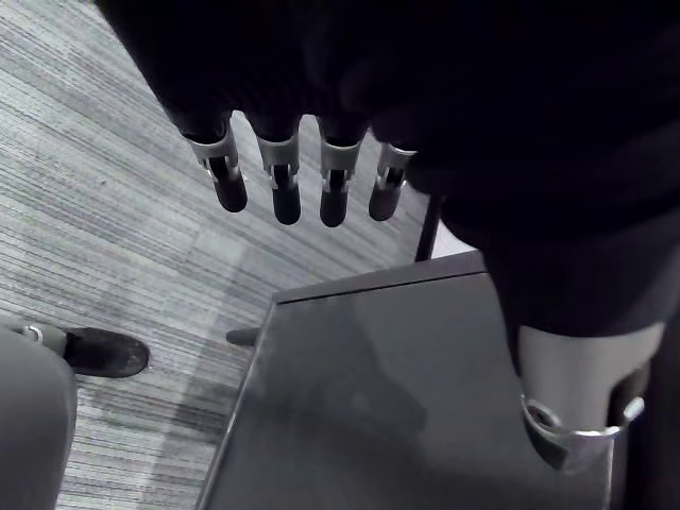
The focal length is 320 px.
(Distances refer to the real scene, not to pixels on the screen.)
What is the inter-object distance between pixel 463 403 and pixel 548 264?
0.421 ft

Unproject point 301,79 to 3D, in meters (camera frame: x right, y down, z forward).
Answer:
(-0.010, -0.040, 0.070)

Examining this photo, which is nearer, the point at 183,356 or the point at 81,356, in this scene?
the point at 81,356

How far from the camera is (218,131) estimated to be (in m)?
0.10

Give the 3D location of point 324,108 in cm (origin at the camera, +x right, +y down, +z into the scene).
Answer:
(-0.6, -3.9, 8.0)

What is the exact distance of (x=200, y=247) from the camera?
0.58m

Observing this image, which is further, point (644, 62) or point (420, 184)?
point (420, 184)

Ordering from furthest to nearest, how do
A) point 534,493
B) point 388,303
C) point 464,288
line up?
point 388,303
point 464,288
point 534,493

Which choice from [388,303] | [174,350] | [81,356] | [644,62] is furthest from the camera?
[174,350]

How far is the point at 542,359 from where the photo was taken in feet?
0.24

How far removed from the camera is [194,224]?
583mm

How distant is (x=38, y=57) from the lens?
490 millimetres

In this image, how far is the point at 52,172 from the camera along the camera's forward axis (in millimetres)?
488

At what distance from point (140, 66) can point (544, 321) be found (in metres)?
0.10

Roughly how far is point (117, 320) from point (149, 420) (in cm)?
16.8

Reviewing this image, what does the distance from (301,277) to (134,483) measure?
1.423 feet

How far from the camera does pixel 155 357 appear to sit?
1.741 feet

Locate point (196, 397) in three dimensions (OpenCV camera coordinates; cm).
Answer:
(-26.4, 23.1, 55.5)

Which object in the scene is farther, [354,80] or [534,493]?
[534,493]

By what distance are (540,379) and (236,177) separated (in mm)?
138

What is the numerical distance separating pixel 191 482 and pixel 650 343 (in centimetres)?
67.7

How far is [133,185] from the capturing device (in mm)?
541

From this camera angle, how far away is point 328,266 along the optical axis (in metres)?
0.73
